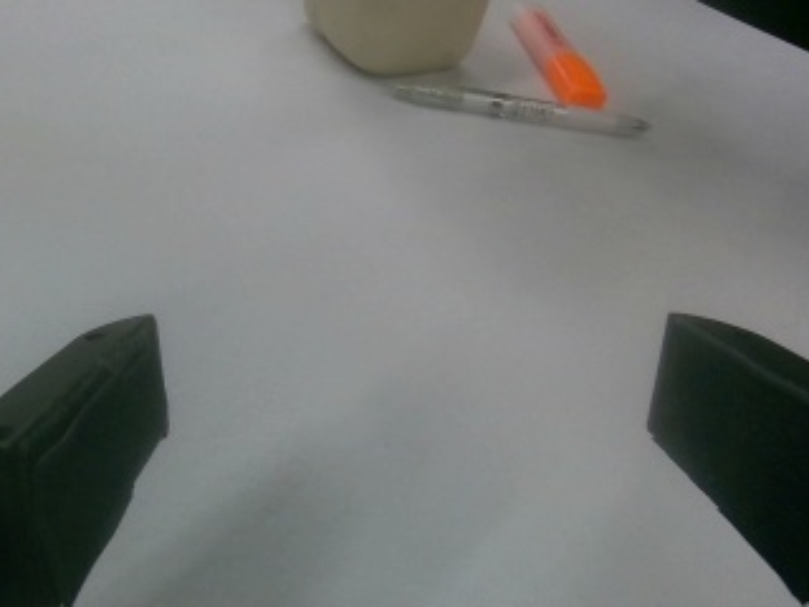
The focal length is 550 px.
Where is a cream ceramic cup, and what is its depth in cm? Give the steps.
Pixel: (395, 36)
Edge pixels: (324, 37), (474, 37)
Apparent span = 474 - 324 = 150 px
Physical span ≈ 8.1 cm
Distance = focal length · physical span / apparent span = 550 · 8.1 / 150 = 29.7 cm
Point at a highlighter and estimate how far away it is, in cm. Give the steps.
Pixel: (567, 72)
Edge pixels: (539, 70), (573, 48)
Apparent span = √((573 - 539)² + (70 - 48)²) = 40 px
Physical span ≈ 2.5 cm
Distance = focal length · physical span / apparent span = 550 · 2.5 / 40 = 34.4 cm
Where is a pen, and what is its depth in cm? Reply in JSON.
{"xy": [453, 97], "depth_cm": 28.2}
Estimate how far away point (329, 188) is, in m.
0.226
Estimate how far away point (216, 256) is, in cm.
19.0
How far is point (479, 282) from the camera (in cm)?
20.7
